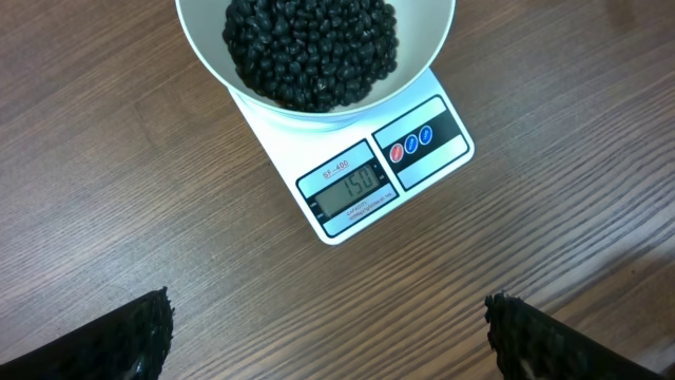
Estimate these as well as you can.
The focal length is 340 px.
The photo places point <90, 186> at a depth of 28 cm.
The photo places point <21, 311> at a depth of 27 cm.
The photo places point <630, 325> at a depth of 30 cm.
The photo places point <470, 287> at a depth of 30 cm.
